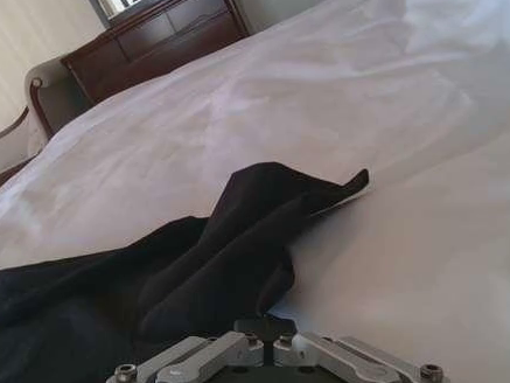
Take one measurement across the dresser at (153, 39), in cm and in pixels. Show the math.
Real span ≈ 114.4 cm
Edge pixels: (73, 77), (234, 2)
Span in pixels = √((234 − 73)² + (77 − 2)²) = 178 px
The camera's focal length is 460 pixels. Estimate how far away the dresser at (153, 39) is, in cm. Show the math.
Distance = focal length × real span / span in pixels = 460 × 114.4 / 178 = 295.6 cm
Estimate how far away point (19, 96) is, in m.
3.56
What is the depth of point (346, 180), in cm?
35.1
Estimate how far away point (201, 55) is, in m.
2.87
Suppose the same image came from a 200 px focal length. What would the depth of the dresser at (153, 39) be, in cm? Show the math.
Distance = focal length × real span / span in pixels = 200 × 114.4 / 178 = 128.5 cm
